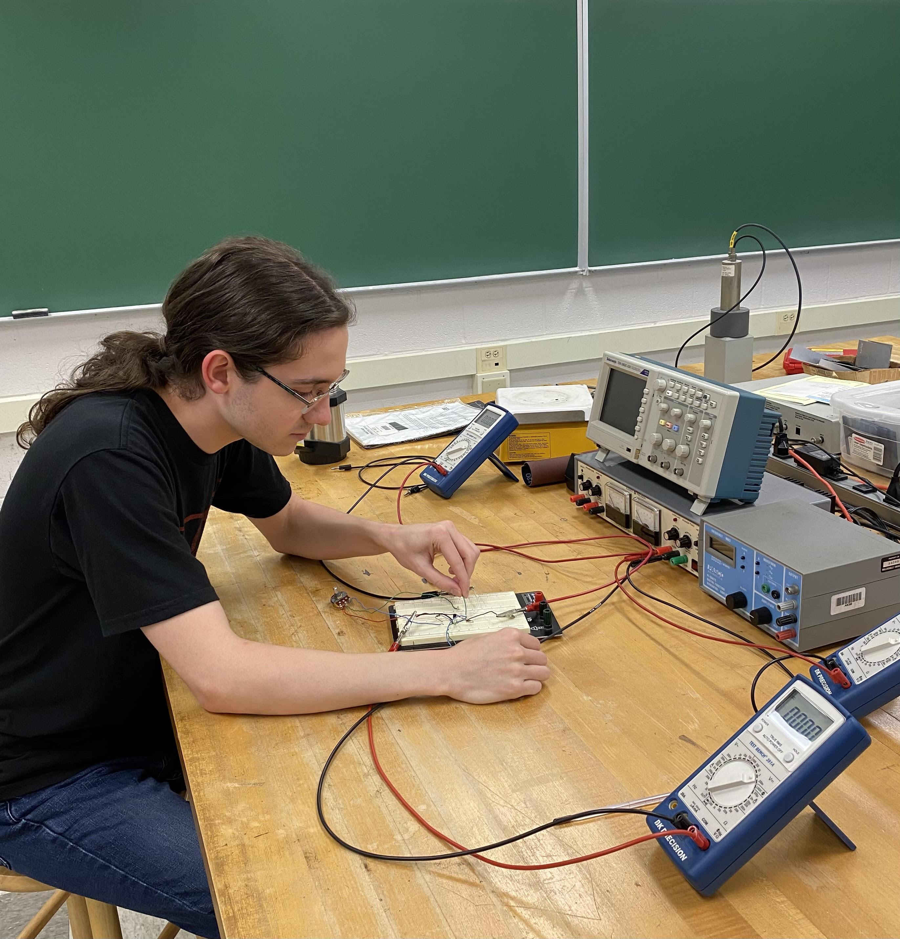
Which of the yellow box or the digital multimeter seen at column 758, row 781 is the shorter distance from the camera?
digital multimeter

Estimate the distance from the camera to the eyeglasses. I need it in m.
1.48

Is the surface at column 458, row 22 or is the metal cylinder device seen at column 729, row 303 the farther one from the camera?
surface at column 458, row 22

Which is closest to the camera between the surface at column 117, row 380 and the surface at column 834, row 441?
surface at column 117, row 380

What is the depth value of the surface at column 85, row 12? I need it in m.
2.45

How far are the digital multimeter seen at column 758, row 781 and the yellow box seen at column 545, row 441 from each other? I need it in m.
0.97

